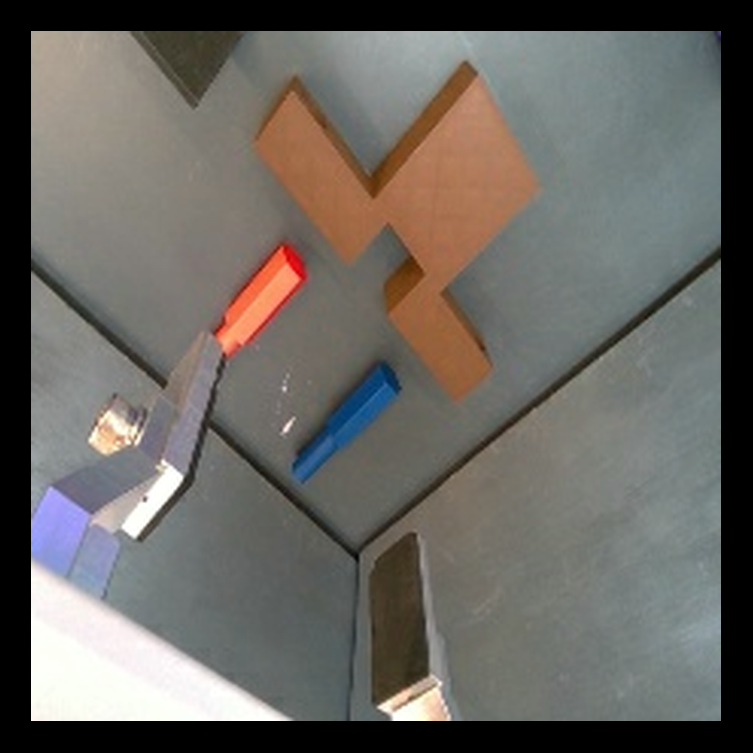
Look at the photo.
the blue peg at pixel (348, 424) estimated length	10.1 centimetres
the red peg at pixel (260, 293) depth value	29.7 centimetres
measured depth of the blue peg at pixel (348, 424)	34.3 centimetres
